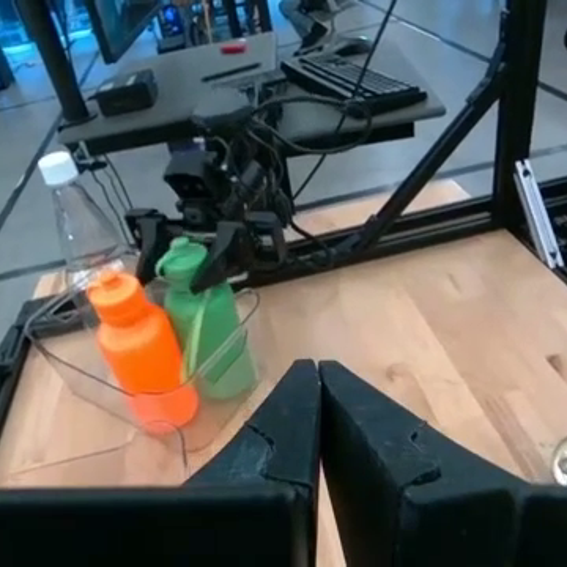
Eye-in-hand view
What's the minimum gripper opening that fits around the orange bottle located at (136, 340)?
0.066 metres
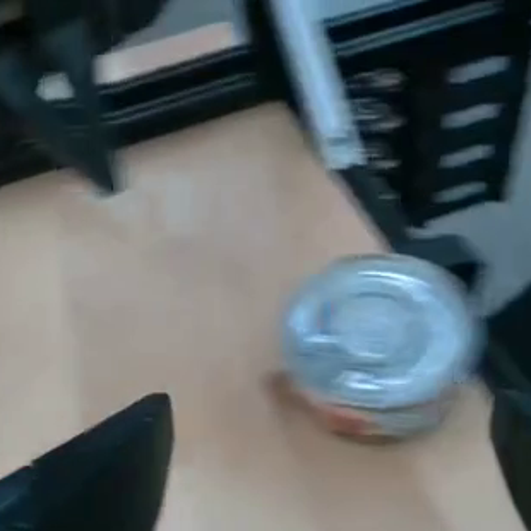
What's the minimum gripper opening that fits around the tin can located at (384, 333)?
0.087 metres
